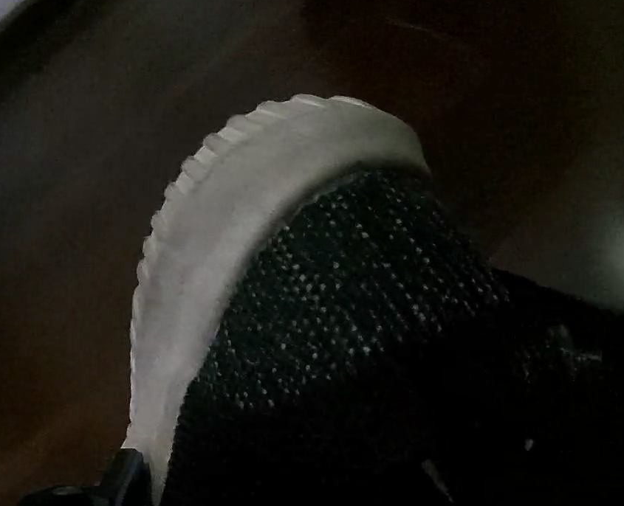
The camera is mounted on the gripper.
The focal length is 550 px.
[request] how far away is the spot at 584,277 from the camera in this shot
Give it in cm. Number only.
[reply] 23
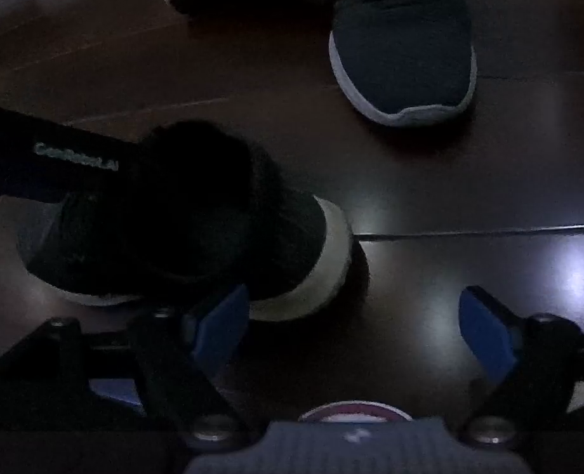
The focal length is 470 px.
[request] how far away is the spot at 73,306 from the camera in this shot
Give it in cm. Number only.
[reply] 33
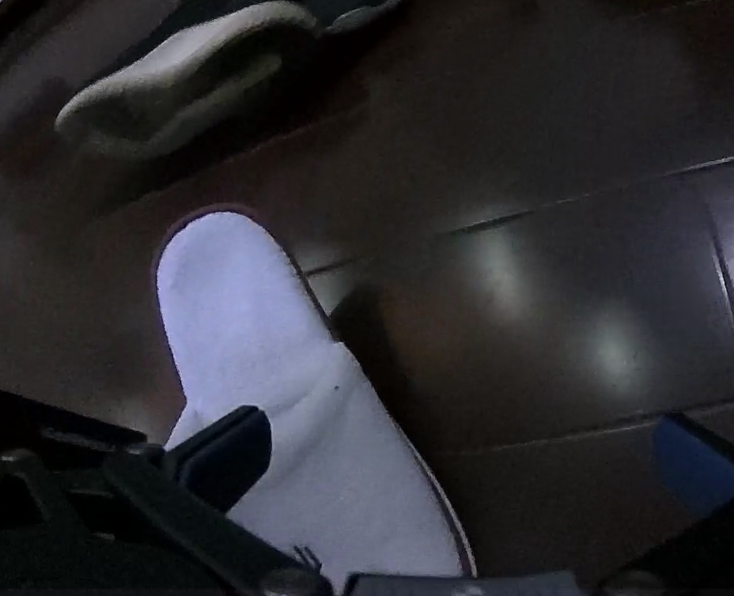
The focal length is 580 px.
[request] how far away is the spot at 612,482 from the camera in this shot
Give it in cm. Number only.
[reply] 24
